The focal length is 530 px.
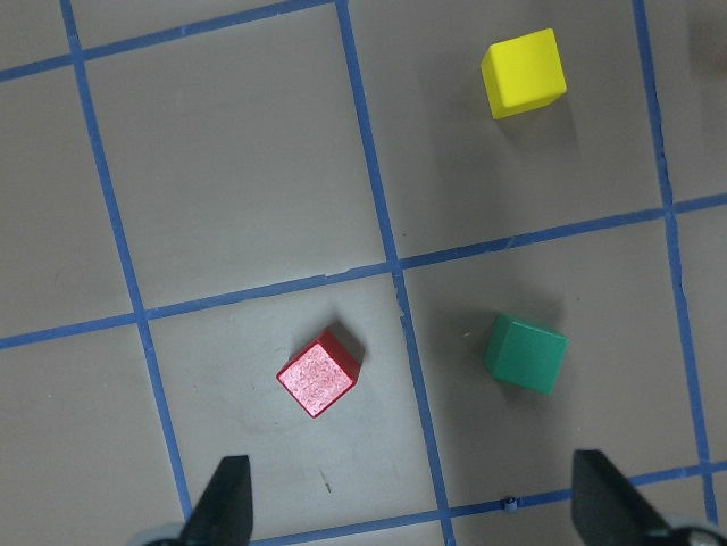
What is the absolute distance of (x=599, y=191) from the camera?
1.482 feet

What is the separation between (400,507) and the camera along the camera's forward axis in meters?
0.49

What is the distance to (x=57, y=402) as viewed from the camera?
19.43 inches

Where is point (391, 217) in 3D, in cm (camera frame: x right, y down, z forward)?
(2.2, -5.0, 46.2)

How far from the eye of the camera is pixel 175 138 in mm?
463

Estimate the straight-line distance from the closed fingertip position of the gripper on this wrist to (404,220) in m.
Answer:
0.32

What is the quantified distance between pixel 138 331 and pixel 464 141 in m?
0.34

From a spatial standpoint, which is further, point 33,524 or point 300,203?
point 33,524

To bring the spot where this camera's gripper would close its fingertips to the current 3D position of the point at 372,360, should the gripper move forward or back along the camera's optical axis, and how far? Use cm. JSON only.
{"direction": "forward", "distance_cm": 31.7}

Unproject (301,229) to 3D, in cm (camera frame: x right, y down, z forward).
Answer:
(-5.8, -4.1, 46.7)

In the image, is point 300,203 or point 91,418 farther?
point 91,418

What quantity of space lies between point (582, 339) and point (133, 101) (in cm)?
44.6

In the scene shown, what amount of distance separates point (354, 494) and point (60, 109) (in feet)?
1.43

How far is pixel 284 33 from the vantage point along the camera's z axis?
1.475 feet

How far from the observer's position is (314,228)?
46.6 centimetres

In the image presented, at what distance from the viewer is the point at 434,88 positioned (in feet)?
1.47

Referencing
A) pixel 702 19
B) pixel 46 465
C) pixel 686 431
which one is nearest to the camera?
pixel 702 19

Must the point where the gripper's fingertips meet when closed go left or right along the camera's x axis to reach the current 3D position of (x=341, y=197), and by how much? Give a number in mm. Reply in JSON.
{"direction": "left", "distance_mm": 35}

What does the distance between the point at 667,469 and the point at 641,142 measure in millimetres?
291

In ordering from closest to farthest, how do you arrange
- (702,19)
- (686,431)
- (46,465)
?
(702,19)
(686,431)
(46,465)

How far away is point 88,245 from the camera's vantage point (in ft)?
1.56

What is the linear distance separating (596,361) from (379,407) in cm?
19.8

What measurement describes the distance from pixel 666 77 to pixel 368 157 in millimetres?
258

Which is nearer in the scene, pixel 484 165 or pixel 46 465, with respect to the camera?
pixel 484 165

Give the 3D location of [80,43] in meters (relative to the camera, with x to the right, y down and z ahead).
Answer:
(-0.250, -0.202, 0.458)

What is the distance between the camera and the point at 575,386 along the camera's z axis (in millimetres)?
470

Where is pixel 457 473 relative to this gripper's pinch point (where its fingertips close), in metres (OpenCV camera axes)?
(0.071, 0.125, 0.323)
